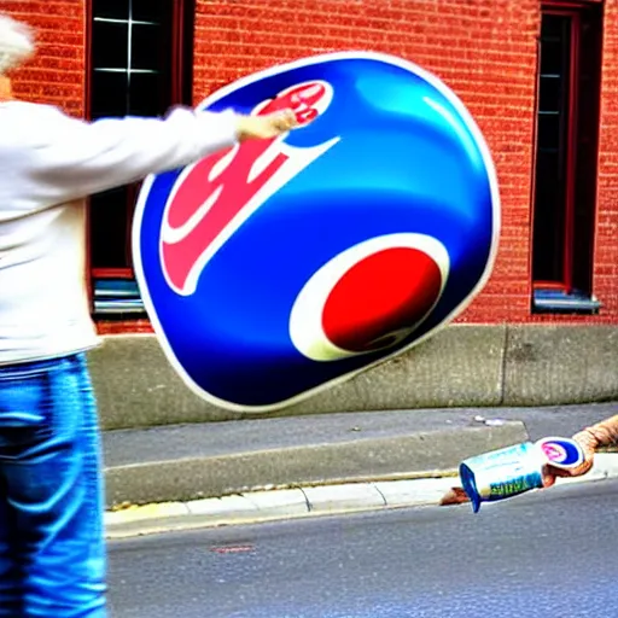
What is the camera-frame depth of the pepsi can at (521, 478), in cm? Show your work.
Opposite edges: (463, 488), (579, 445)
True span across the line of sight ≈ 29.8 cm
Apparent span = sqrt((579 - 463)^2 + (488 - 445)^2) = 124 px
Focal length ≈ 1280 px
Distance = focal length * true span / apparent span = 1280 * 29.8 / 124 = 307.6 cm
